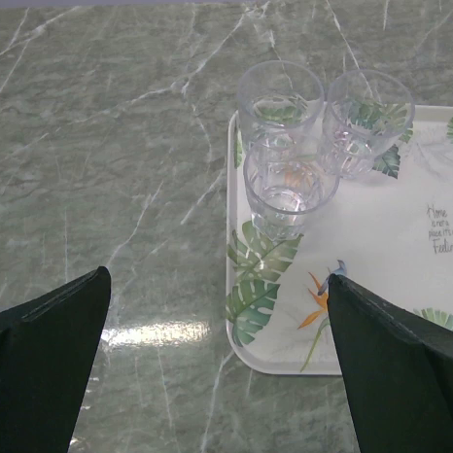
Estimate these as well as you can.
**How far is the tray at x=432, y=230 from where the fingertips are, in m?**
That's about 0.344 m.

